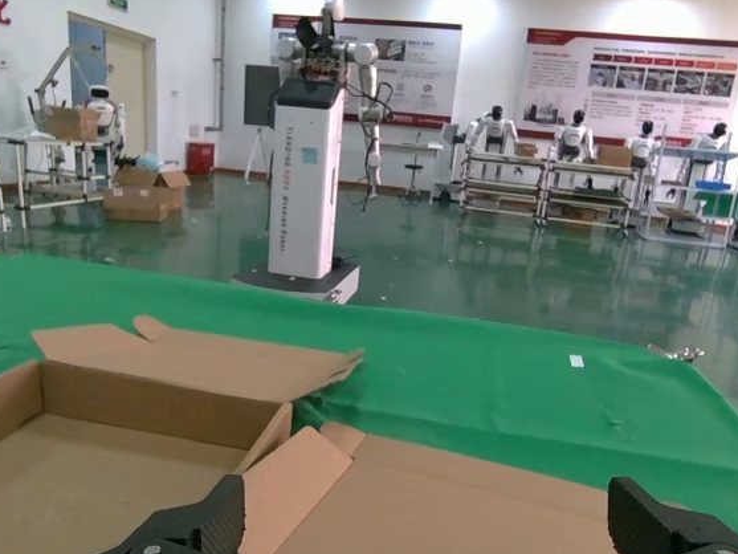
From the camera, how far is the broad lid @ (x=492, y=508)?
Roughly 0.395m
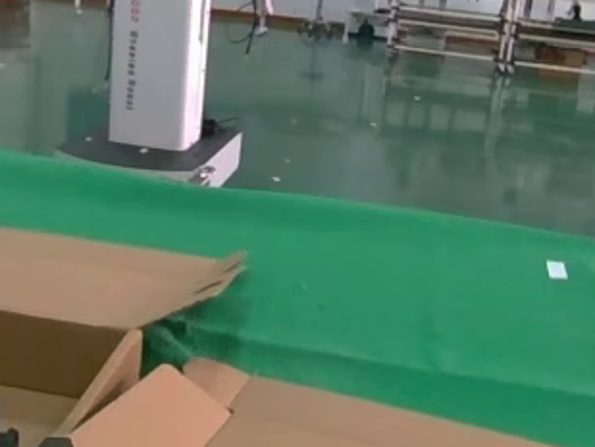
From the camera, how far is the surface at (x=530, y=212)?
Roughly 3.193m
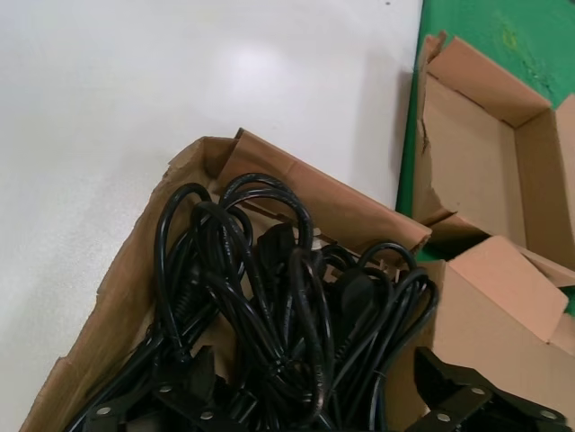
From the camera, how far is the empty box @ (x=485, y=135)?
Roughly 0.459m
